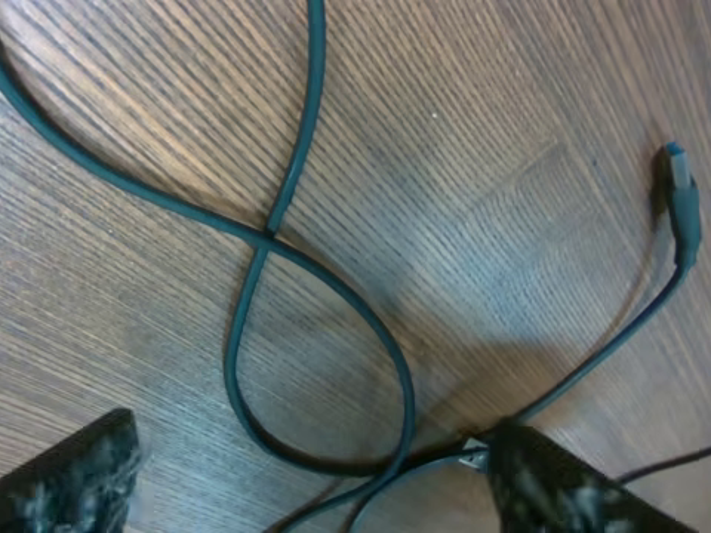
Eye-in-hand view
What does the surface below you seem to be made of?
It looks like wood, or something with a wood-grain finish.

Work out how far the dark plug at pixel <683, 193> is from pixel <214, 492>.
Just about 21.5 cm.

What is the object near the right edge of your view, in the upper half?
A cable's connector

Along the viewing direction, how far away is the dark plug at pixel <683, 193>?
18.0 cm.

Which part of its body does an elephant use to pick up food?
An elephant picks up food with its trunk.

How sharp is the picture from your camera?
Slightly blurry

